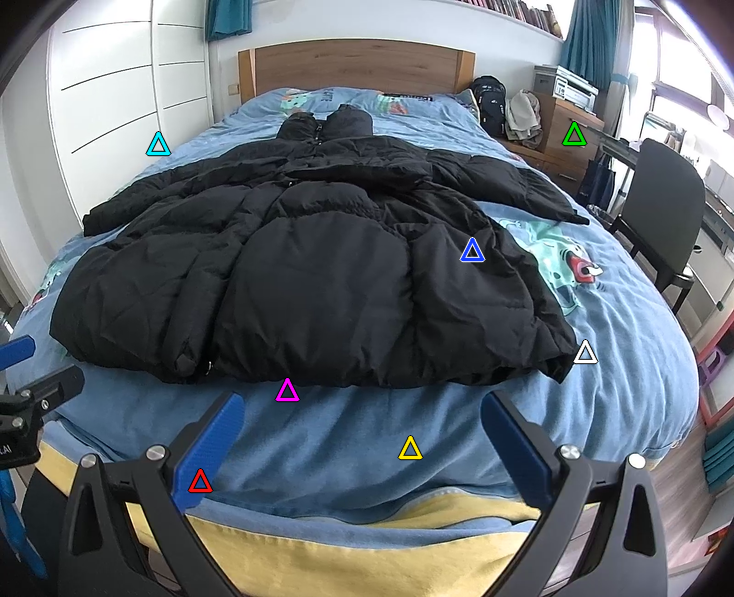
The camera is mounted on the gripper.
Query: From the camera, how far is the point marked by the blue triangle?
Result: ~25.7 centimetres
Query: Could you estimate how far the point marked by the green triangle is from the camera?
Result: ~118.5 centimetres
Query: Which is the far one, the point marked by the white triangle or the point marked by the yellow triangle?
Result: the point marked by the white triangle
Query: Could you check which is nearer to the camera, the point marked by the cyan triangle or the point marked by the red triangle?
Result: the point marked by the red triangle
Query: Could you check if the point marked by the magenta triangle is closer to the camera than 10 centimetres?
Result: no
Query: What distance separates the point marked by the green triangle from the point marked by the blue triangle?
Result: ~192.3 centimetres
